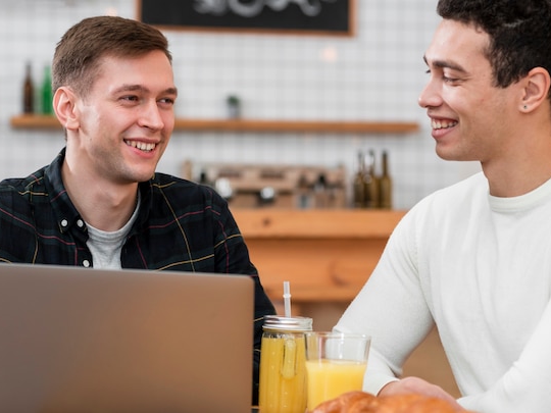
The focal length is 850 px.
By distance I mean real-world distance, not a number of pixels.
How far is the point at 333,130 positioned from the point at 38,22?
5.51ft

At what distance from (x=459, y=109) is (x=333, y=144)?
10.6 feet

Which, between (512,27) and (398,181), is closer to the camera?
(512,27)

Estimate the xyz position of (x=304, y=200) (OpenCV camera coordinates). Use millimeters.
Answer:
(153, -32, 4451)

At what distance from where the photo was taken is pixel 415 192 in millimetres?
4742

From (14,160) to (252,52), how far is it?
1.41 metres

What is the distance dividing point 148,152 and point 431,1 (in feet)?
10.9

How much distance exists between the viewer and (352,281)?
11.8 ft

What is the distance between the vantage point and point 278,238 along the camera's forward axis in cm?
355

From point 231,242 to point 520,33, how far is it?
782mm

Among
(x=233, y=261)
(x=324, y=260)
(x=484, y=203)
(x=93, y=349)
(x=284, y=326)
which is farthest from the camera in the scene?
(x=324, y=260)

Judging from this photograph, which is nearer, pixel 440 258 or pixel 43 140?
pixel 440 258

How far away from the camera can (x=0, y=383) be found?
1088mm

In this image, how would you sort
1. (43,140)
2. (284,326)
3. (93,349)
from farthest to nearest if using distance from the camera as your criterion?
(43,140) > (284,326) > (93,349)

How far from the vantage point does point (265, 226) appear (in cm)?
352

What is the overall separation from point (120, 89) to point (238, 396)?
2.84ft

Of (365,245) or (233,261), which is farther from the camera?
(365,245)

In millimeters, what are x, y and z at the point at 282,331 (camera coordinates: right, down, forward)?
(10, 187, 1261)

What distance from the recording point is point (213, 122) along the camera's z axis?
14.8 ft

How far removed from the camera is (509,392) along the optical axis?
1.25m

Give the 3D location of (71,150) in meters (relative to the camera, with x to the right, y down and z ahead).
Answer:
(-0.44, -0.12, 1.85)

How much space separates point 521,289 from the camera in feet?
4.66

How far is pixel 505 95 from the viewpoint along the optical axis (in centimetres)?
147
